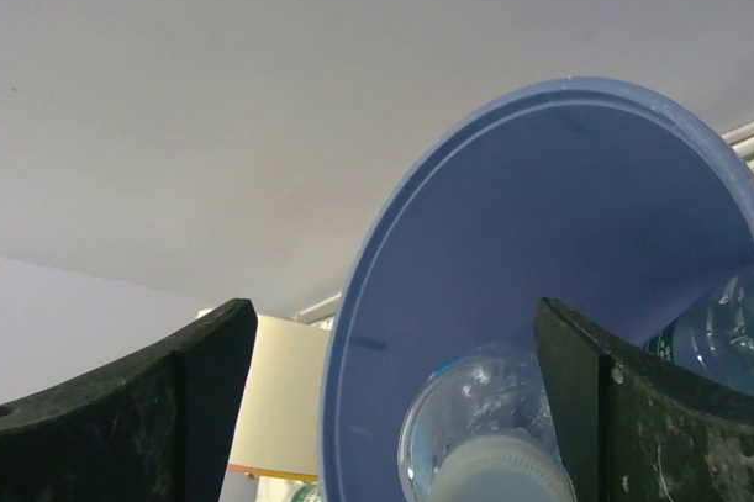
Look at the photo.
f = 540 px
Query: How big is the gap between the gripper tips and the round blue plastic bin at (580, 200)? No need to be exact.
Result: About 18 cm straight-line.
